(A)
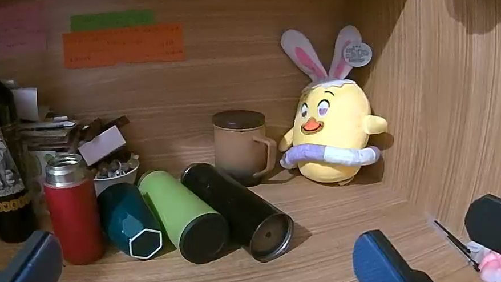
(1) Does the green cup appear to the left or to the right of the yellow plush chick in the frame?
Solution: Left
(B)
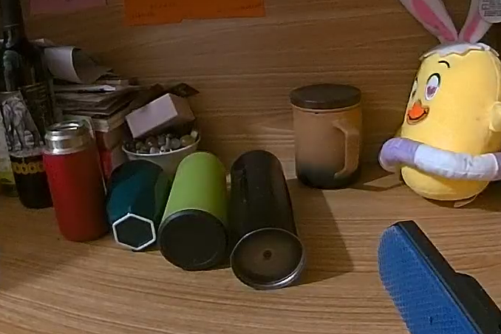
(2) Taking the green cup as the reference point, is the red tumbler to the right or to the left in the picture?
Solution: Left
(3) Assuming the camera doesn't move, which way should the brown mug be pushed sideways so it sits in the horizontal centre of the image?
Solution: Left
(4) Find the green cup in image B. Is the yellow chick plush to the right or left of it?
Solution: Right
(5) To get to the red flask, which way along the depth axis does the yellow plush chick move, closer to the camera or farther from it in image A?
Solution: Closer
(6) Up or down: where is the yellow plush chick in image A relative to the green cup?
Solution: Up
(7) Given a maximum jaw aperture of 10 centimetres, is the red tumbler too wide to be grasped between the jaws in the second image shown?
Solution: No
